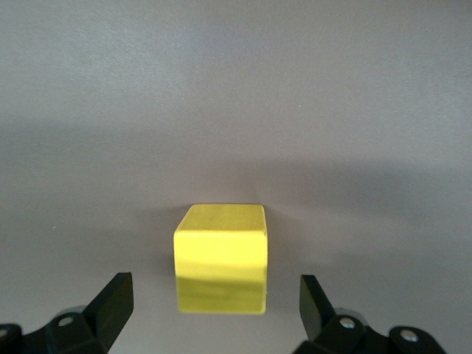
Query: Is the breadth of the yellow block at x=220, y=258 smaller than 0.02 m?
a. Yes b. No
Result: b
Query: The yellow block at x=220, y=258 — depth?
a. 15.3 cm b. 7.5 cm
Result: a
